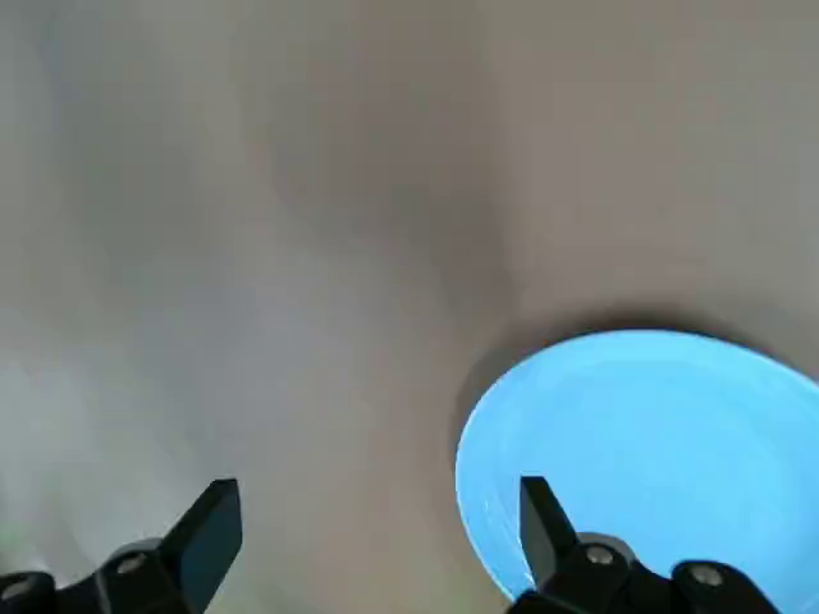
How far do I shift left or right to line up with the blue plate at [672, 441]?

Probably 13.7cm to the right.

how much further does the gripper need to advance to be level with the blue plate

I'd say 8.6cm.

